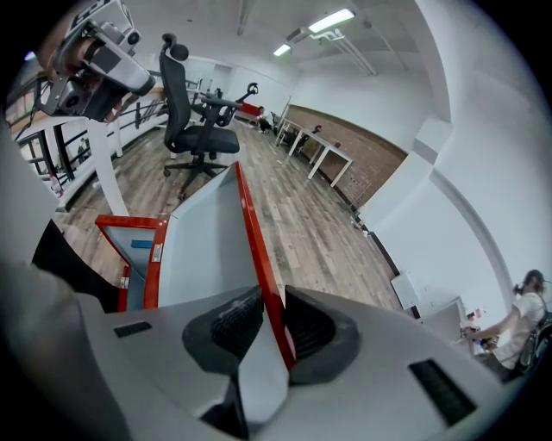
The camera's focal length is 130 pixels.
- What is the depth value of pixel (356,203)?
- about 227.0 centimeters
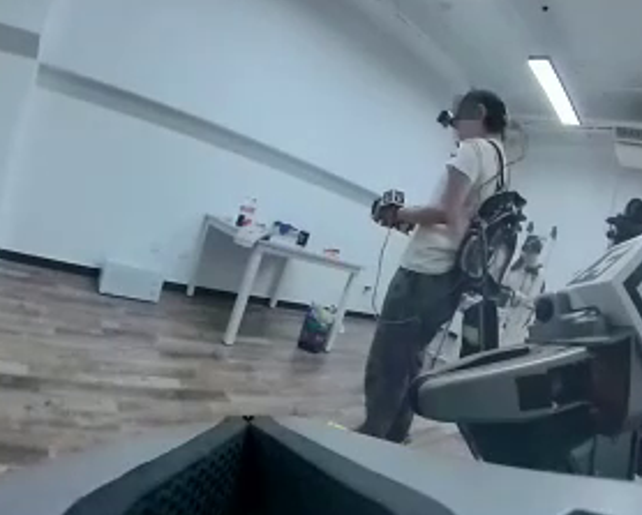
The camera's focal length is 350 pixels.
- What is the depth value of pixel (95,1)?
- about 181.6 centimeters
